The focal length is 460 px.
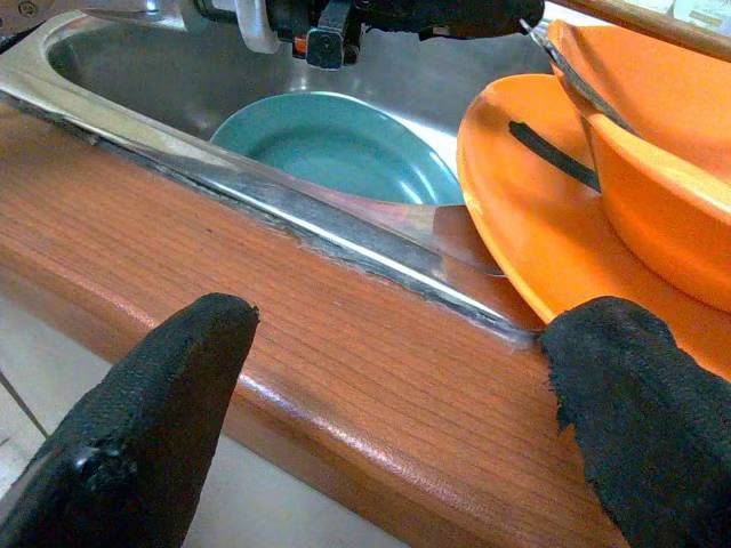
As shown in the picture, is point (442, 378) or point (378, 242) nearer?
point (442, 378)

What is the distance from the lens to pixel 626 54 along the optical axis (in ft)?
0.72

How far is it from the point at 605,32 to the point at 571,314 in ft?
0.60

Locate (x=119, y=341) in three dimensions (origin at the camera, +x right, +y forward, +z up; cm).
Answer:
(-7.9, 15.0, -2.4)

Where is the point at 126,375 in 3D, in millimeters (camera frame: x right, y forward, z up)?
(-36, 69, -16)

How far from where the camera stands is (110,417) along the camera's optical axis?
0.06 meters

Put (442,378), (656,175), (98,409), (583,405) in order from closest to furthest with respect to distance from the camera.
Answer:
1. (98,409)
2. (583,405)
3. (656,175)
4. (442,378)

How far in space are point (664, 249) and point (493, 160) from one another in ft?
0.27

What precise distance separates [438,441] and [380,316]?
1.78 inches

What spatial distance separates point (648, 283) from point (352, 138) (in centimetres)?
31.4

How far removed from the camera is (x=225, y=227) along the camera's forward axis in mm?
178

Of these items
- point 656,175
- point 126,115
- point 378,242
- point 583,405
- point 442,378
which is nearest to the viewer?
point 583,405

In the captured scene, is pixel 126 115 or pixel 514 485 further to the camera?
pixel 126 115

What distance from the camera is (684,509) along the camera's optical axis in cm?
6.1

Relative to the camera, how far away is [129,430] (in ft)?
0.20

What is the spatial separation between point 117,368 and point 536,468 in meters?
0.11

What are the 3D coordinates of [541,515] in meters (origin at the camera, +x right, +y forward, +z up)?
(0.046, 0.118, -0.064)

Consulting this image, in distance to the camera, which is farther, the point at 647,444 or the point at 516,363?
the point at 516,363

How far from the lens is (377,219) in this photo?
19.0 centimetres

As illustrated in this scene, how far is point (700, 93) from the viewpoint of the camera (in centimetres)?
22.9

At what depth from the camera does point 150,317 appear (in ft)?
0.48

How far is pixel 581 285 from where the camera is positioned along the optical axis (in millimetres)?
169

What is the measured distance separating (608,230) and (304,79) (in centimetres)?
45.3
